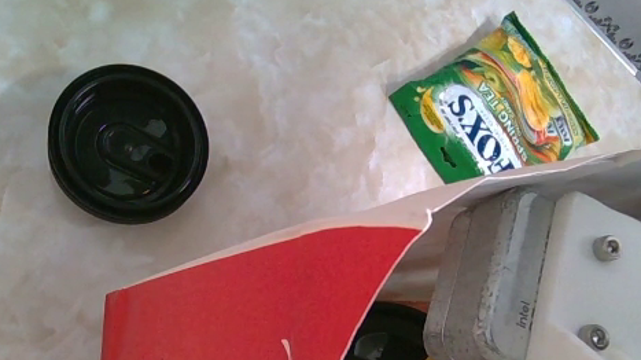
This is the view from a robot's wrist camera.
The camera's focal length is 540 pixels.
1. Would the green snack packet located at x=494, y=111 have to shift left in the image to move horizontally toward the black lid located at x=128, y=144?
yes
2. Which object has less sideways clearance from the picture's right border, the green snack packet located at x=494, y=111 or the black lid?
the green snack packet
